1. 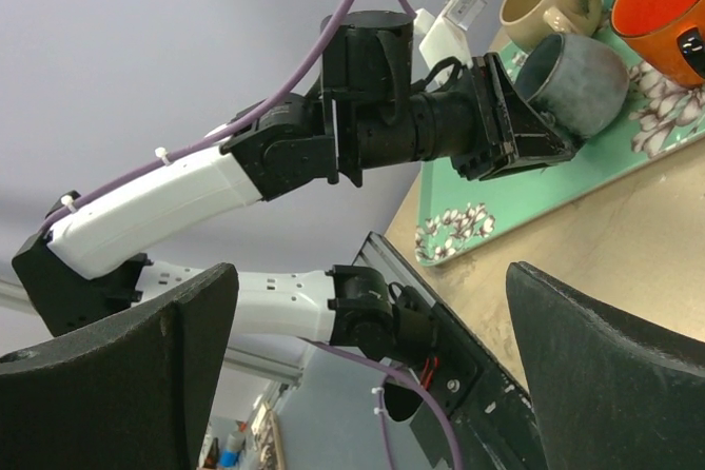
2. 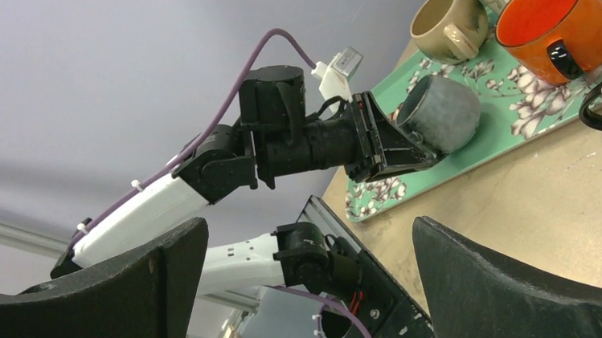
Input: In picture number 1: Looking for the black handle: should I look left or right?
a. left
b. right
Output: b. right
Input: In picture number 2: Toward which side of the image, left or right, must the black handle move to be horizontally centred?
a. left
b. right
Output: a. left
